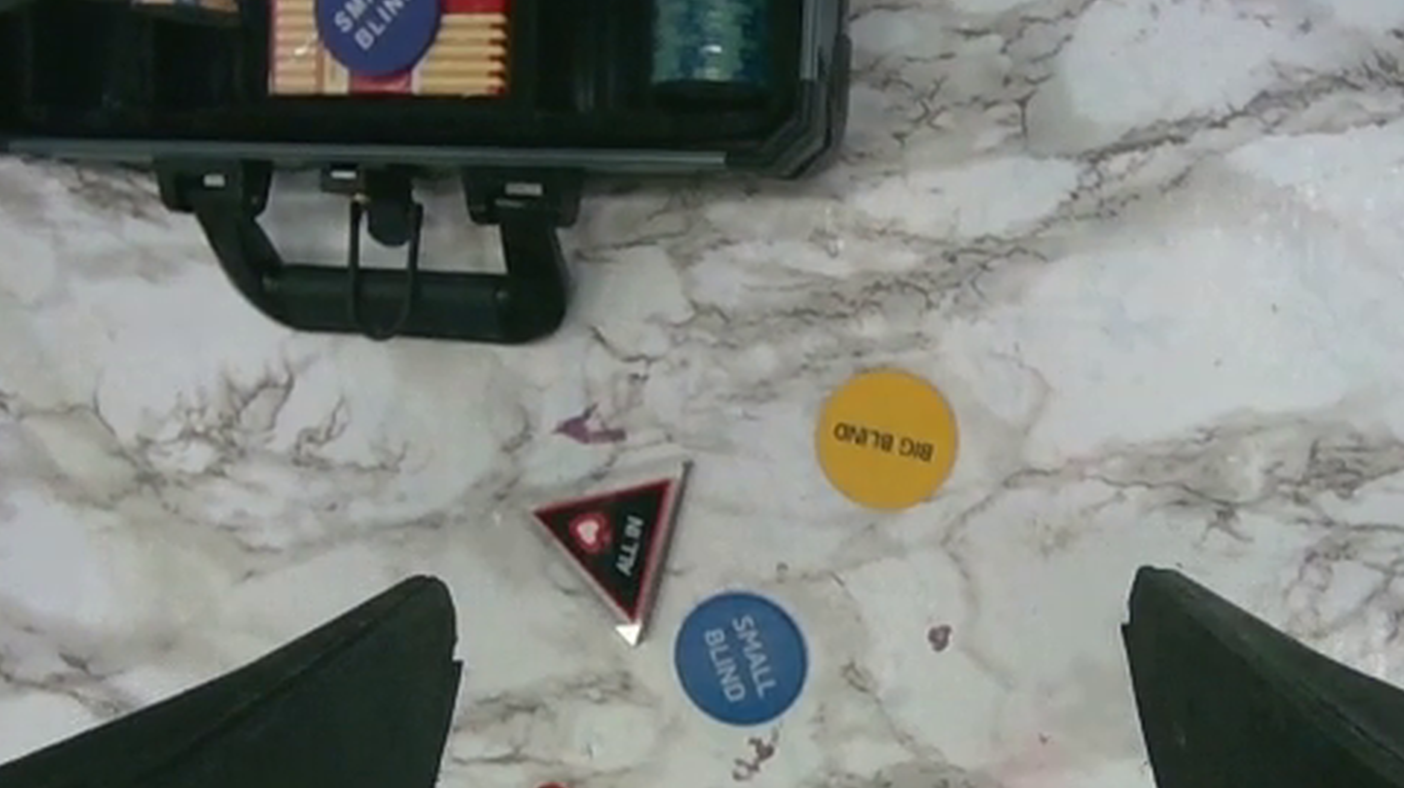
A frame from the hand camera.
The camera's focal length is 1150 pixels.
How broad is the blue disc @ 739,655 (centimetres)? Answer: 5.0 cm
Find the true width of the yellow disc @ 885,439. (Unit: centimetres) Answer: 4.9 cm
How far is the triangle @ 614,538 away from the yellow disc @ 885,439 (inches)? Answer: 4.2 in
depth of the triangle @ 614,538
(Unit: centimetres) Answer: 41.6 cm
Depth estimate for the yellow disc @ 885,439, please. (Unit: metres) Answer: 0.395 m
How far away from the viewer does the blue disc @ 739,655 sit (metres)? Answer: 0.416 m
